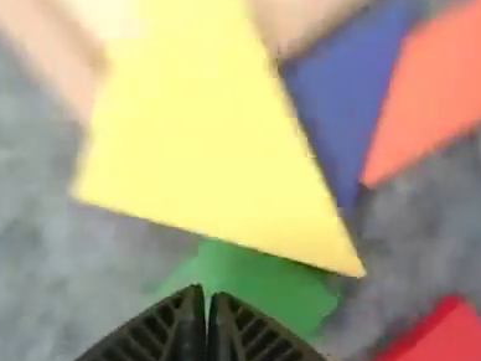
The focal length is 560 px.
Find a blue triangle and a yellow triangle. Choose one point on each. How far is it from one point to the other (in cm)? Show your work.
Blue triangle: at (339, 83), depth ≈ 12.8 cm
Yellow triangle: at (176, 135), depth ≈ 11.2 cm
Gap in the image plane ≈ 3.8 cm
Depth gap = 12.8 − 11.2 = 1.6 cm
Total distance = √(gap in the image plane² + depth gap²) = √(3.8² + 1.6²) = 4.1 cm
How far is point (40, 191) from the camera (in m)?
0.139
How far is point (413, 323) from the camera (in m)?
0.154
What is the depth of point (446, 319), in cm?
14.6
